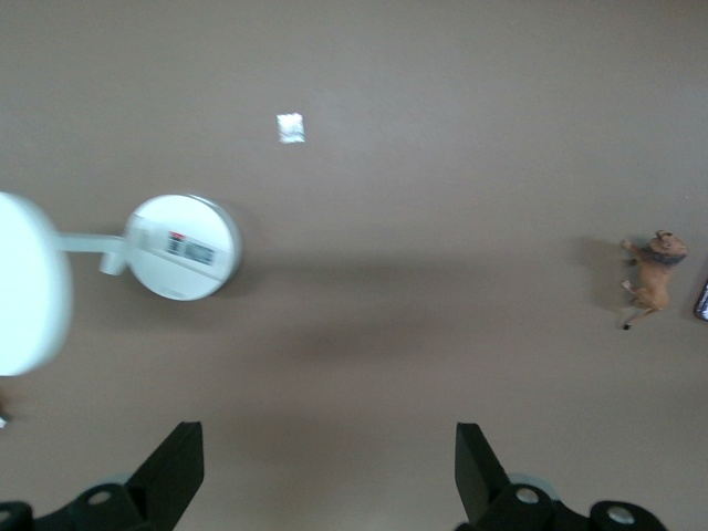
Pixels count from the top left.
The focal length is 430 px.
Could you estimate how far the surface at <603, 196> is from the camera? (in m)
Approx. 0.497 m.
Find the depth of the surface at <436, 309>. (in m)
Approx. 0.522 m.
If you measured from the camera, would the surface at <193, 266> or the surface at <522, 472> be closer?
The surface at <193, 266>.
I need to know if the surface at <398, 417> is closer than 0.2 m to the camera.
No.
